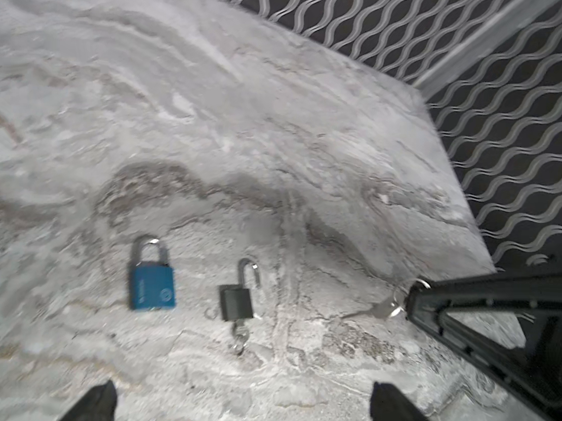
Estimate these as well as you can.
Suppose a half-photo thumbnail must include the small silver key seen at column 378, row 310. Which half, left or right, should it show? Answer: Right
Splitting the image with a vertical line between the small silver key seen at column 378, row 310 and the black padlock seen at column 235, row 302, is the black padlock seen at column 235, row 302 in the left or right part? Answer: Left
